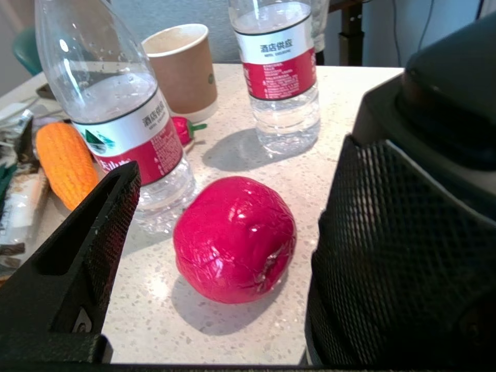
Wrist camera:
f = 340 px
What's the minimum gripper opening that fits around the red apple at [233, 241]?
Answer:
0.072 m.
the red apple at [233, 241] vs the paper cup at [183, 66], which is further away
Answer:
The paper cup.
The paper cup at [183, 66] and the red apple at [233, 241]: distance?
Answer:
0.241 m.
